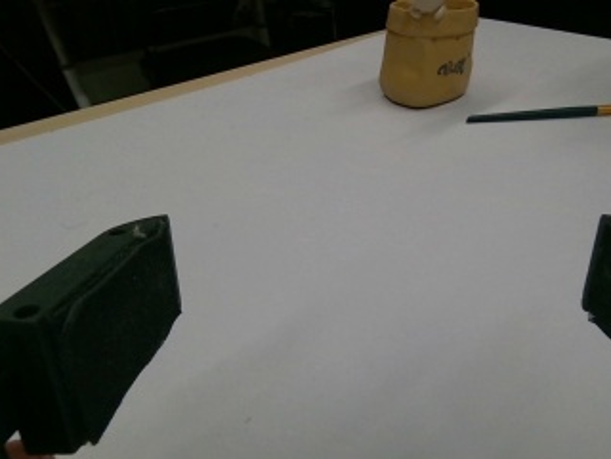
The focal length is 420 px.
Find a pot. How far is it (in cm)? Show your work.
Pixel: (426, 52)
Edge pixels: (385, 47), (470, 57)
Span in the image = √((470 − 385)² + (57 − 47)²) = 86 px
Physical span ≈ 7.5 cm
Depth = focal length × physical span / span in the image = 420 × 7.5 / 86 = 36.6 cm
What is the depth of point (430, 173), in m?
0.28
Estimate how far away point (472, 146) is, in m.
0.31
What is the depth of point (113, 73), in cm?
145.0
